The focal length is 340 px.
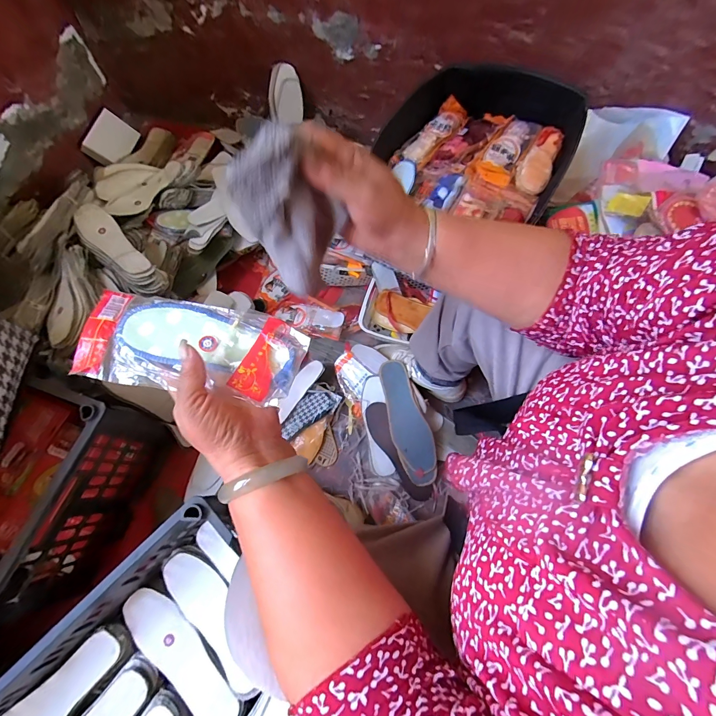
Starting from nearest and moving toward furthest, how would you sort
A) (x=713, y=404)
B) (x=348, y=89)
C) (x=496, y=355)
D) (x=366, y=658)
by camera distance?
(x=713, y=404)
(x=366, y=658)
(x=496, y=355)
(x=348, y=89)

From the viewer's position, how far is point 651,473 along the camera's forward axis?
189 millimetres

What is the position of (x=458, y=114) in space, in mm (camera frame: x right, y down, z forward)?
(233, -565, 798)

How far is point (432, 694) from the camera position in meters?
0.213

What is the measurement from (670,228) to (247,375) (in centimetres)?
61.6

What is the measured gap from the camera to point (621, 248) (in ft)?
0.955

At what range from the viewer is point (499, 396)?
1.502 feet

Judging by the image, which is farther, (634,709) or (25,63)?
(25,63)

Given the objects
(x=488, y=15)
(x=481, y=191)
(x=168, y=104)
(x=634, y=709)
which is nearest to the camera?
(x=634, y=709)

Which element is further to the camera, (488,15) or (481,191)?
(488,15)

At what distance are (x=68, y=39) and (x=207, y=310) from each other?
122.6 cm

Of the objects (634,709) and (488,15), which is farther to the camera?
(488,15)

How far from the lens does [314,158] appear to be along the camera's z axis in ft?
0.784

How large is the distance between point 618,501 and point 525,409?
0.136 meters

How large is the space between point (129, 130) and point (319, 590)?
56.42 inches

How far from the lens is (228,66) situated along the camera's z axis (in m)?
1.000

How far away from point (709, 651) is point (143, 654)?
2.277 ft

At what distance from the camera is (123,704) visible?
1.628ft

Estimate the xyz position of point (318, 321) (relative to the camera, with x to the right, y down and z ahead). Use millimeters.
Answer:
(-101, -93, 879)

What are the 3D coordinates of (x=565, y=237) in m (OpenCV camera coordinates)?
(0.197, -0.115, 0.327)

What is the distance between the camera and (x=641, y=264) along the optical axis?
25.9cm

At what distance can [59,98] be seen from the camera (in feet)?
3.160

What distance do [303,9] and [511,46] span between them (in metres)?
0.537
